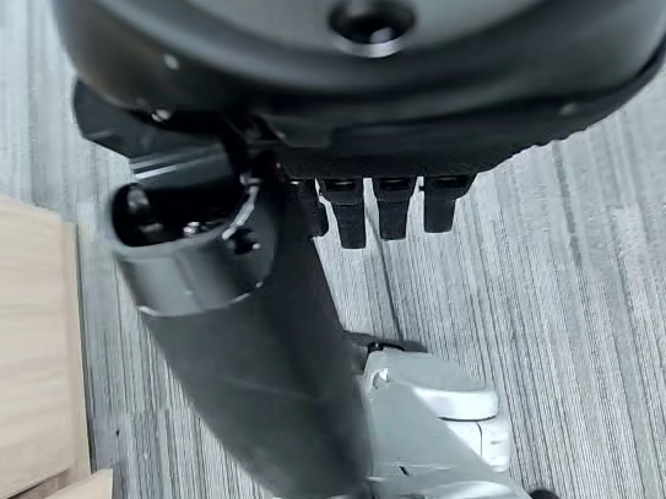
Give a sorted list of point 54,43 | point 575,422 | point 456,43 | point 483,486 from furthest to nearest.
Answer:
point 54,43 → point 575,422 → point 483,486 → point 456,43

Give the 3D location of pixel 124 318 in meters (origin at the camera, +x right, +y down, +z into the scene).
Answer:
(-0.352, 0.117, 0.637)

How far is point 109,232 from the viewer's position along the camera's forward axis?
0.061m

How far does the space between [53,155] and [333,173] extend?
0.817m

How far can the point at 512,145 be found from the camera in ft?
0.207

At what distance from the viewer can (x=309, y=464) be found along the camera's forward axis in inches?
3.46

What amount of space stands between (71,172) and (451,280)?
2.258 ft

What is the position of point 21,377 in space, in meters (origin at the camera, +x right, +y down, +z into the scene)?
(-0.442, 0.182, 0.535)

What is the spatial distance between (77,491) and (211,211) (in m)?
0.738

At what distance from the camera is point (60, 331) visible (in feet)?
2.004

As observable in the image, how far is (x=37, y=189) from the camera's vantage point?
698 mm

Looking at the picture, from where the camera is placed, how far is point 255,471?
0.088 m

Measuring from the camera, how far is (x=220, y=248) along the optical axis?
60 mm

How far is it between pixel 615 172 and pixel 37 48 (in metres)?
1.050

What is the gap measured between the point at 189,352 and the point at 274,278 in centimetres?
2.1

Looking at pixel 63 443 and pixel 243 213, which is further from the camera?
pixel 63 443

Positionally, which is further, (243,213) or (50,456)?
(50,456)

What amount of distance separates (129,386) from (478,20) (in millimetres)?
723

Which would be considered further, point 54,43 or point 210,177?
point 54,43

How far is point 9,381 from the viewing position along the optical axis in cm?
51.7

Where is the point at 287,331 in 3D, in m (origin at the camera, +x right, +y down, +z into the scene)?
(-0.009, 0.016, 0.071)

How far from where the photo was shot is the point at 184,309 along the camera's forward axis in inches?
2.45

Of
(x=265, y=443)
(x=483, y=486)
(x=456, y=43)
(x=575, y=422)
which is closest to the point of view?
(x=456, y=43)
